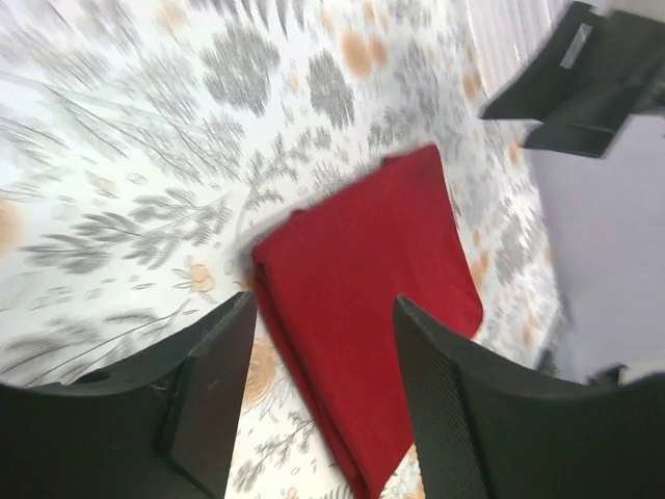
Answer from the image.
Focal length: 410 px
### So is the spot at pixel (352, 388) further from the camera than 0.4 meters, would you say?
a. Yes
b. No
b. No

